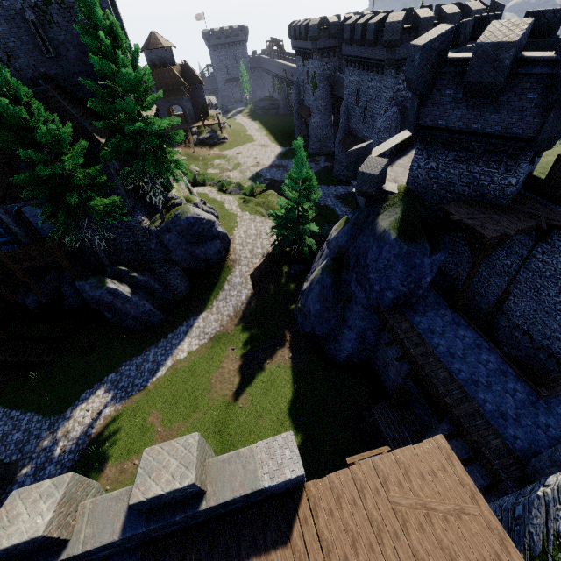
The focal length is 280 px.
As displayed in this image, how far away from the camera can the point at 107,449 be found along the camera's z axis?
1788cm

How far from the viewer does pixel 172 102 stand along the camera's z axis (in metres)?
52.9

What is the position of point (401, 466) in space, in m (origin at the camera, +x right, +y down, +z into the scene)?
(3.18, 4.88, 7.35)

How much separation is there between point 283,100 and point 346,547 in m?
80.7

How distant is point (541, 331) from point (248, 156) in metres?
48.0

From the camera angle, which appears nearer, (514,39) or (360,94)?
(514,39)

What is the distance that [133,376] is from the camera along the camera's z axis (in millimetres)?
21500

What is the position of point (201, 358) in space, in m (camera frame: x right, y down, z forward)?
(-6.23, 6.16, 22.02)

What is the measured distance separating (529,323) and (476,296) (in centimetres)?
337

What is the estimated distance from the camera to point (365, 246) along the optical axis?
57.0ft

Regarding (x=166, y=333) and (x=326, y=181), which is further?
(x=326, y=181)

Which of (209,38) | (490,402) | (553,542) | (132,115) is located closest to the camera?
(553,542)

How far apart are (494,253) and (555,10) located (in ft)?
36.2

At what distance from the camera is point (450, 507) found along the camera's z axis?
263 inches

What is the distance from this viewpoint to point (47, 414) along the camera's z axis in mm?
19859

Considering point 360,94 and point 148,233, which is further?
point 360,94

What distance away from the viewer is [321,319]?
20.2 meters

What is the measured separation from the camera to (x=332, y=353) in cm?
2047

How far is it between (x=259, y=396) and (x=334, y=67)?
4760 centimetres

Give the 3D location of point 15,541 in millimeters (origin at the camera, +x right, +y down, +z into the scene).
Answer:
(-5148, 5062, 5445)

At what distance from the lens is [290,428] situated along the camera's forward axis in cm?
1750

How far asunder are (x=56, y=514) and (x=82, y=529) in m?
0.77

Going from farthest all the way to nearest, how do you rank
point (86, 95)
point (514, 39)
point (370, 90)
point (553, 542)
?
point (370, 90) → point (86, 95) → point (514, 39) → point (553, 542)
